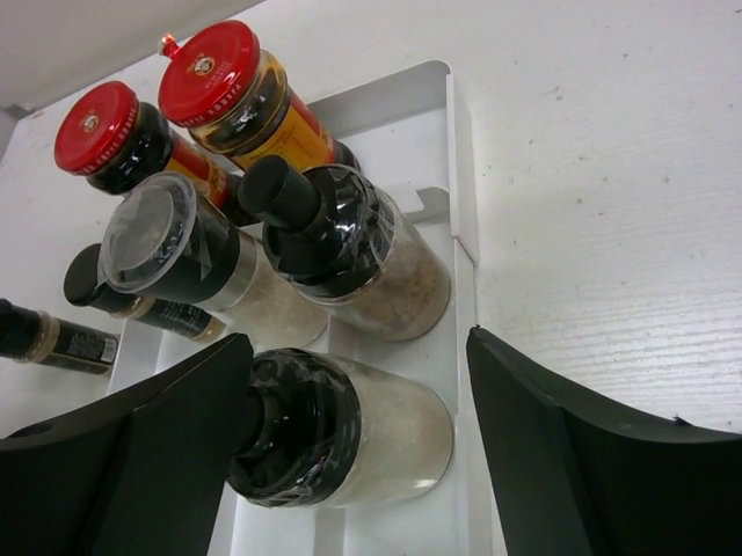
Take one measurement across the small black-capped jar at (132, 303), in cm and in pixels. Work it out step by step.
Actual span: about 9.0 cm
Opposite edges: (71, 265), (185, 337)
Span in the image = sqrt((185 - 71)^2 + (337 - 265)^2) = 135 px
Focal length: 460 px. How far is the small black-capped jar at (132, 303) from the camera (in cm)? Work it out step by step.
Depth = focal length * actual span / span in the image = 460 * 9.0 / 135 = 30.7 cm
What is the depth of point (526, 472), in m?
0.094
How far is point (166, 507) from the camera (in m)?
0.088
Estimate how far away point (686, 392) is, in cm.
21.3
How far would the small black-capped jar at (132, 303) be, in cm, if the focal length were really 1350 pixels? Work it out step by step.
Depth = focal length * actual span / span in the image = 1350 * 9.0 / 135 = 90.0 cm
